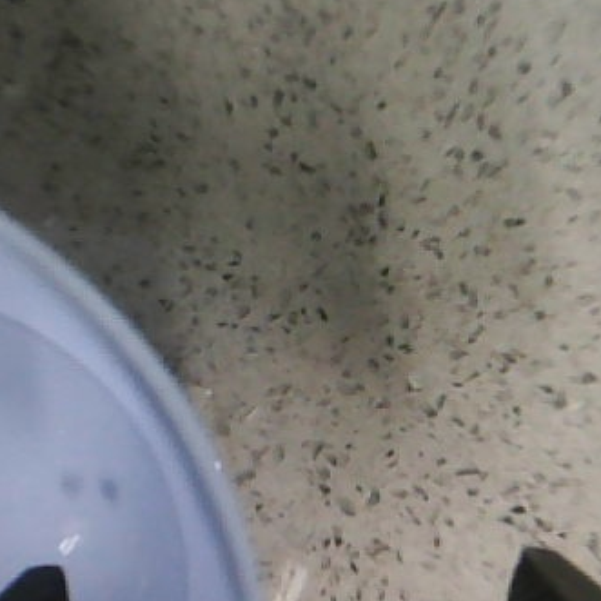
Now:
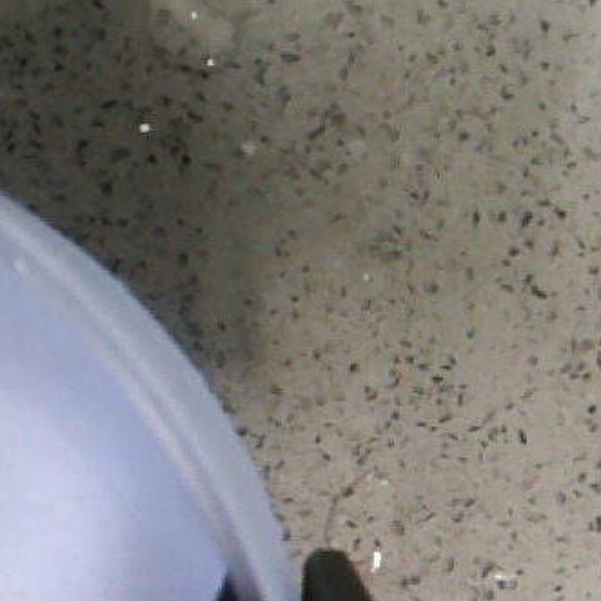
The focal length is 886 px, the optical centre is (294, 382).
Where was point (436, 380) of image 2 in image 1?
[228, 276]
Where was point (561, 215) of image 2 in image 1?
[313, 84]
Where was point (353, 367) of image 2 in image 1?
[145, 282]
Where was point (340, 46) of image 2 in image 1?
out of view
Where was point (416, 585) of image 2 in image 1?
[253, 475]
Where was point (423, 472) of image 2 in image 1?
[235, 367]
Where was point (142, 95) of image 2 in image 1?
out of view
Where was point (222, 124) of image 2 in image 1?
out of view
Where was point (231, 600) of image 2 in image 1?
on the gripper
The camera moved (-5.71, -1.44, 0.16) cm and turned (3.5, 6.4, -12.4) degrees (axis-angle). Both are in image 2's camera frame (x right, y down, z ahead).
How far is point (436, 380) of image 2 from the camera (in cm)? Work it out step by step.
Same point in image 1: (228, 276)
Lens distortion: small
Corrected for the turn = (228, 276) rotated by (-3.5, -6.4, 12.4) degrees = (147, 307)
Shift in x = 147 - 436 = -289 px
Pixels from centre = 147 - 294 = -147 px
Depth = (focal length * move right - pixels from centre * move ahead) / shift = (886 * (-5.71) - (-147) * 0.16) / (-289) = (-5059.06 - (-23.52)) / (-289) = -5035.54 / (-289) = 17.4 cm
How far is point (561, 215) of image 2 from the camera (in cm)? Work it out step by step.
Same point in image 1: (313, 84)
Lens distortion: small
Corrected for the turn = (313, 84) rotated by (-3.5, -6.4, 12.4) degrees = (272, 143)
Shift in x = 272 - 561 = -289 px
Pixels from centre = 272 - 294 = -22 px
Depth = (focal length * move right - pixels from centre * move ahead) / shift = (886 * (-5.71) - (-22) * 0.16) / (-289) = (-5059.06 - (-3.52)) / (-289) = -5055.54 / (-289) = 17.5 cm
